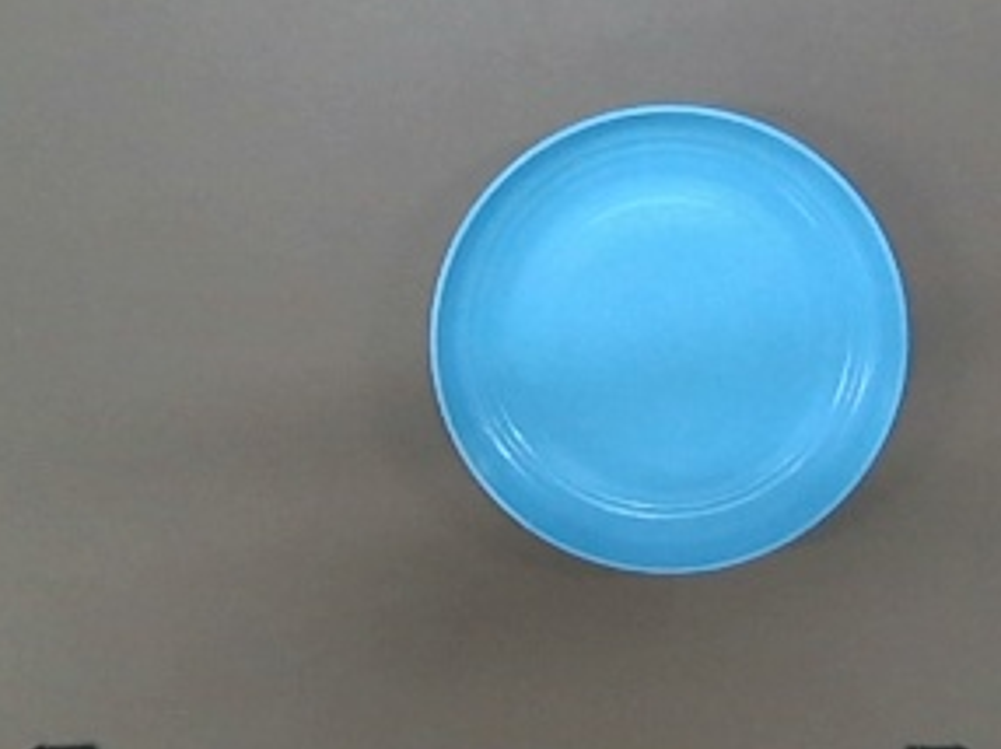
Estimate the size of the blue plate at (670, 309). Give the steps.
Real size ≈ 19.5 cm
Opposite edges: (432, 339), (904, 339)
Size in pixels = 904 − 432 = 472 px
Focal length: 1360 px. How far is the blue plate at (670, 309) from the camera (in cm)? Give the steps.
Depth = focal length × real size / size in pixels = 1360 × 19.5 / 472 = 56.2 cm
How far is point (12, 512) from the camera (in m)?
0.596
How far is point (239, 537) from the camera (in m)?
0.598
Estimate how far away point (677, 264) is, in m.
0.577
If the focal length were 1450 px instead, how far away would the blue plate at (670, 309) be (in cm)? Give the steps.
Depth = focal length × real size / size in pixels = 1450 × 19.5 / 472 = 59.9 cm
